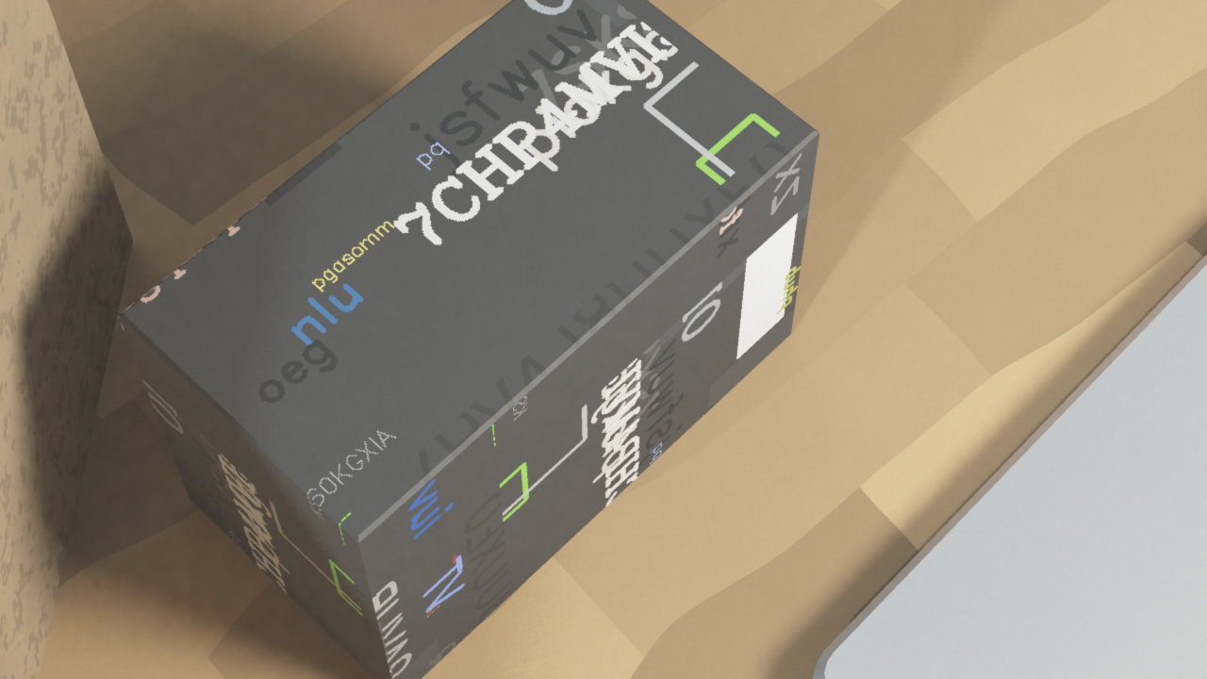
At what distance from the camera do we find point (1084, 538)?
45.4cm

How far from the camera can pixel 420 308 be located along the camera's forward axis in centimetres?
40.3

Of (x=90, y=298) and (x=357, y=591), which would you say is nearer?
(x=357, y=591)

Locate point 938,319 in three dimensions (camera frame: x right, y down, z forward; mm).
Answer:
(75, -5, 494)

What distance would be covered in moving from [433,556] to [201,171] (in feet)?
0.47

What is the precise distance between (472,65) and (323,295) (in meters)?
0.06

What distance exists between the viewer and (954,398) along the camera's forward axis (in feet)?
1.59

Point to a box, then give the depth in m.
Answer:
[479,317], 0.402 m

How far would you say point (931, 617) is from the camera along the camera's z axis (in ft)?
1.46

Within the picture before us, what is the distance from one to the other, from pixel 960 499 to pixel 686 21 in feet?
0.46

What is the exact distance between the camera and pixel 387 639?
0.42m

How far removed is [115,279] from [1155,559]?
0.23 meters

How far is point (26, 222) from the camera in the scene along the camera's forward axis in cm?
42.5

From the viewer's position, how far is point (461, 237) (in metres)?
0.41

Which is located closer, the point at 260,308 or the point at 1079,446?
the point at 260,308

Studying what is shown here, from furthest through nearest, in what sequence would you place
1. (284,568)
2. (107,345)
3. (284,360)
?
(107,345)
(284,568)
(284,360)

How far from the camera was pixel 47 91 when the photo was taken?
1.418 ft

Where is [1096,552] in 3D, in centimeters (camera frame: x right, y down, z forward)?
(10.1, 4.4, 45.3)
